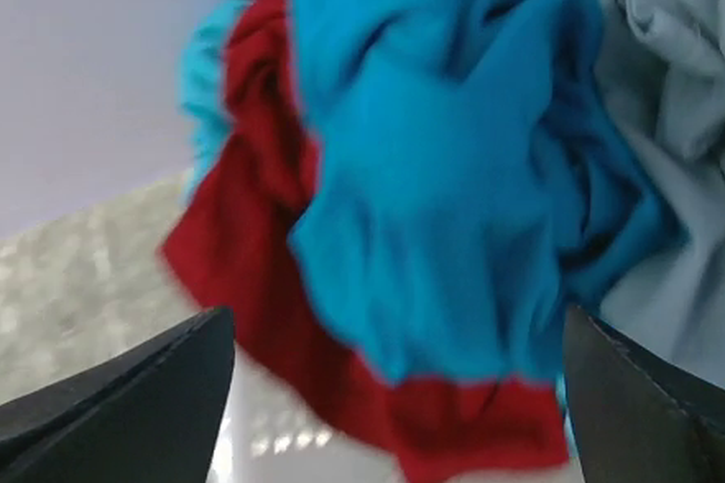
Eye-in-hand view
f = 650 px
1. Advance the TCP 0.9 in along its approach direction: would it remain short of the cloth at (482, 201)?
yep
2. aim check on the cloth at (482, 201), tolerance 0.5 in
nope
